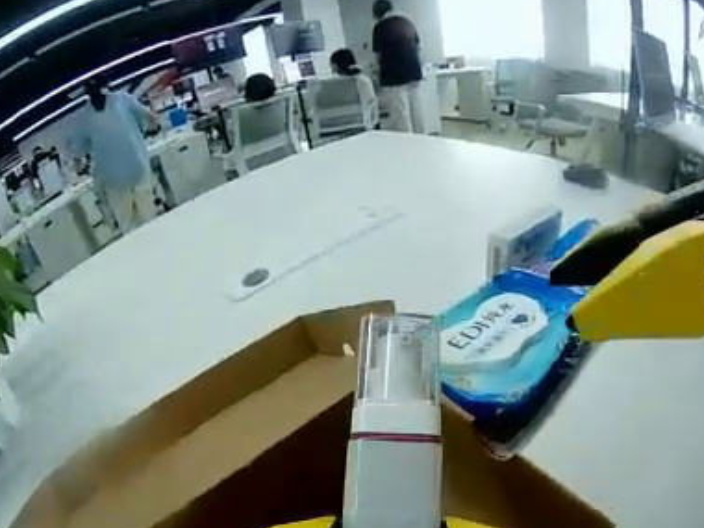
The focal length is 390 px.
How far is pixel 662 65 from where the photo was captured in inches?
27.76

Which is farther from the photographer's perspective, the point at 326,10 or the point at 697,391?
the point at 326,10

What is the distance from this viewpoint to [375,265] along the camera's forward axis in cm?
49.7

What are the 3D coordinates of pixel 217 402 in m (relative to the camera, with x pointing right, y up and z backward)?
(-0.122, -0.118, -0.316)

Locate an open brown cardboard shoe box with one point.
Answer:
(160, 497)

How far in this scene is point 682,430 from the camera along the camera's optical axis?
20.8cm

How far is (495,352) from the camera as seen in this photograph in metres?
0.270

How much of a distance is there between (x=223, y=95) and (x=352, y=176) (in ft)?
8.684

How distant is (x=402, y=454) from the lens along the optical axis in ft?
0.317

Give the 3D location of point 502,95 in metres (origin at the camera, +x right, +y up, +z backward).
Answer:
(1.585, 1.944, -3.833)

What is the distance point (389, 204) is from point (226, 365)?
41.9cm

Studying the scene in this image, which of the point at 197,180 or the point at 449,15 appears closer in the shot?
the point at 197,180

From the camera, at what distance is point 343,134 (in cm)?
322.7

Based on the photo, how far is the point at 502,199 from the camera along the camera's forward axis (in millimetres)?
616

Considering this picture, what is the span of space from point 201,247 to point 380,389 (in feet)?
2.106

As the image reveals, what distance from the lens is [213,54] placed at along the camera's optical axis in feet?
8.779

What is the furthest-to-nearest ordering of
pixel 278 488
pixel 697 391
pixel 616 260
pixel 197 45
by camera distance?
pixel 197 45 > pixel 697 391 > pixel 278 488 > pixel 616 260

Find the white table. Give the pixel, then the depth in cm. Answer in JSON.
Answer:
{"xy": [336, 256], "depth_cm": 53.7}

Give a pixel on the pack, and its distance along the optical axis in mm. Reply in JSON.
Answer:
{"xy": [508, 349], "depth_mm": 269}

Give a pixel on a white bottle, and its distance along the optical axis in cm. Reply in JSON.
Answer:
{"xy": [391, 488], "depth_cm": 9.1}

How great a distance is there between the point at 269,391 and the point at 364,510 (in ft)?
0.789
